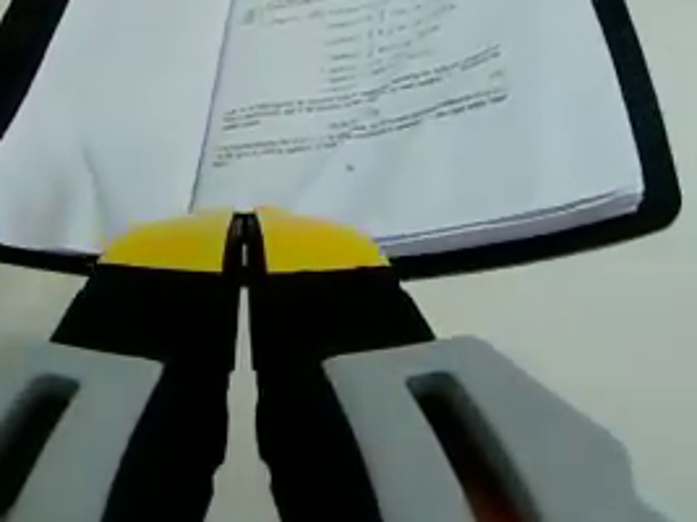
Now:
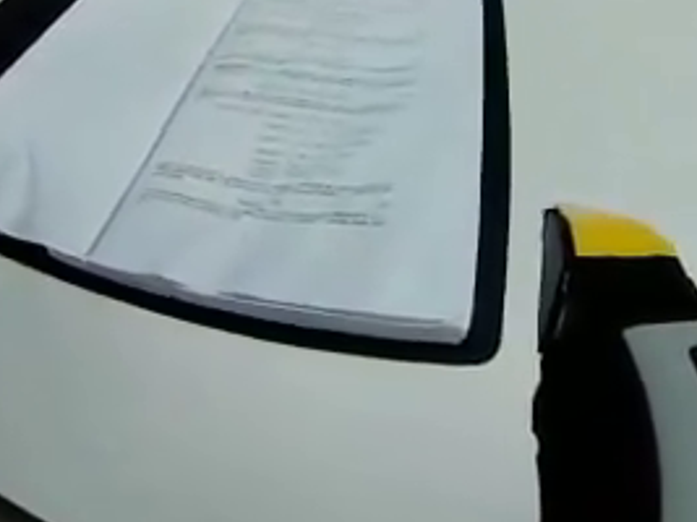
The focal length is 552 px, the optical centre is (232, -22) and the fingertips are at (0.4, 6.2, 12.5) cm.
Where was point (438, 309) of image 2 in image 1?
[605, 181]
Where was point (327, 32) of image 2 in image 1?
out of view
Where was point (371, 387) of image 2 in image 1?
[559, 297]
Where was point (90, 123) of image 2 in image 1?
[137, 97]
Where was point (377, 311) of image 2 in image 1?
[536, 207]
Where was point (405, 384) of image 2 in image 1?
[598, 276]
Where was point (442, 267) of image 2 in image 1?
[591, 125]
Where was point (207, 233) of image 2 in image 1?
[307, 177]
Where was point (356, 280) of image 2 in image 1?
[499, 176]
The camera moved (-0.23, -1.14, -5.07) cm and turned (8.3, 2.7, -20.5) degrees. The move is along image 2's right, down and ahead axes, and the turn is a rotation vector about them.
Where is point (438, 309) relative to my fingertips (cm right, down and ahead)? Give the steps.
Match in image 1: (605, 181)
Lens distortion: significant, but it mostly cancels in the depth
Without the rotation = (605, 181) rotated by (-8.3, -2.7, 20.5) degrees = (485, 393)
Shift in y = 393 - 309 = 84 px
Pixels from centre = 393 - (-22) = 415 px
Depth = (focal length × move down - pixels from centre × move ahead) / shift = (552 × (-1.14) - 415 × (-5.07)) / 84 = (-629.28 - (-2104.05)) / 84 = 1474.77 / 84 = 17.6 cm
Right of the camera ≈ 8.0 cm
Down from the camera ≈ 13.0 cm
From the fingertips = (right, down, depth) - fingertips = (8.0, 13.0, 17.6) - (0.4, 6.2, 12.5) = (7.6, 6.8, 5.1) cm
Between the fingers? no
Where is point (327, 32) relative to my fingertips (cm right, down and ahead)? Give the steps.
Match in image 1: out of view, so can't triangulate
Estimated depth ≈ 37.6 cm
Right of the camera ≈ 6.6 cm
Down from the camera ≈ 3.8 cm
From the fingertips = (right, down, depth) - fingertips = (6.6, 3.8, 37.6) - (0.4, 6.2, 12.5) = (6.2, -2.4, 25.1) cm
Between the fingers? no
